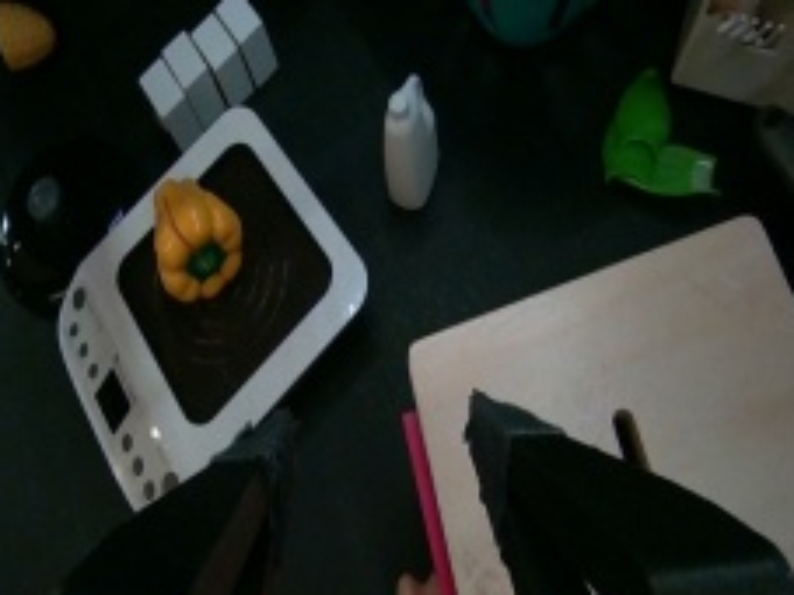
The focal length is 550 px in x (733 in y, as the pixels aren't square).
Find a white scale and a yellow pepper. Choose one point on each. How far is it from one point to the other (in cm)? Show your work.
White scale: pixel (166, 386), depth ≈ 34.0 cm
Yellow pepper: pixel (197, 236), depth ≈ 31.2 cm
Difference in the image plane ≈ 7.0 cm
Depth difference = 34.0 − 31.2 = 2.8 cm
Distance = √(difference in the image plane² + depth difference²) = √(7.0² + 2.8²) = 7.5 cm
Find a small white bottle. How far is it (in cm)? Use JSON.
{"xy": [410, 134], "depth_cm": 32.5}
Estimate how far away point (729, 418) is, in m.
0.207
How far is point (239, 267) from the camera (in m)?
0.339
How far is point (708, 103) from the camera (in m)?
0.352
